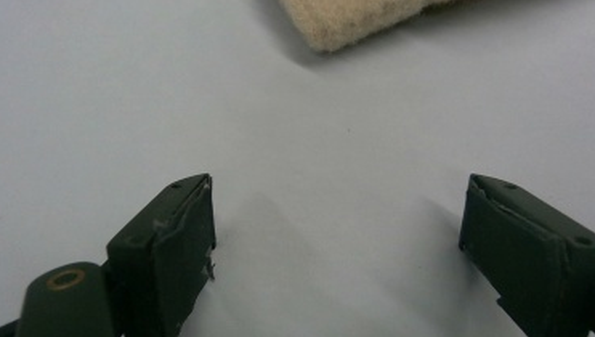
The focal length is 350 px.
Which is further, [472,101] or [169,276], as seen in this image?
[472,101]

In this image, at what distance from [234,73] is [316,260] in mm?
81

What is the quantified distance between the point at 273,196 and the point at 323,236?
2.1cm

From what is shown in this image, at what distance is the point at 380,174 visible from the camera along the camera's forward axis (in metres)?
0.119

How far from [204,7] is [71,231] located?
0.359 ft

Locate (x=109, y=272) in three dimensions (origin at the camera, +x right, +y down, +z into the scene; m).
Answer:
(-0.037, 0.020, 0.068)

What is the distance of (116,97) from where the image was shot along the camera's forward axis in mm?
137

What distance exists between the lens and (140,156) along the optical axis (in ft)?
0.408

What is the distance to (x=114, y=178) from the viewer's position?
0.395 feet

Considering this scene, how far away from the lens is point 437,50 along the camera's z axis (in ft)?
0.481

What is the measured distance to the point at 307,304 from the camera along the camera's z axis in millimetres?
101

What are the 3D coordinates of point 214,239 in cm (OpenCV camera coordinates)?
(-2.6, 2.2, 10.9)

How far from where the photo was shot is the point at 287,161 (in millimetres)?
122

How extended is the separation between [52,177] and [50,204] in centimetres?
1.0

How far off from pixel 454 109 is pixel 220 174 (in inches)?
3.57

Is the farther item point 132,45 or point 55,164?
point 132,45

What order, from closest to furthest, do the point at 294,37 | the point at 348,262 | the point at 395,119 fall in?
the point at 348,262 < the point at 395,119 < the point at 294,37

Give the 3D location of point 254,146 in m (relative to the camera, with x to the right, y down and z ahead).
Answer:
(-0.015, -0.008, 0.125)

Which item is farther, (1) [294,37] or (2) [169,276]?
(1) [294,37]

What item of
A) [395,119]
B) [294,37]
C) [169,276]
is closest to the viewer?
[169,276]

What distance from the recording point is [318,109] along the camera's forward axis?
13.2cm

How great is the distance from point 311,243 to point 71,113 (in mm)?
103

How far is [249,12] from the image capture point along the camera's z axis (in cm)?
15.8
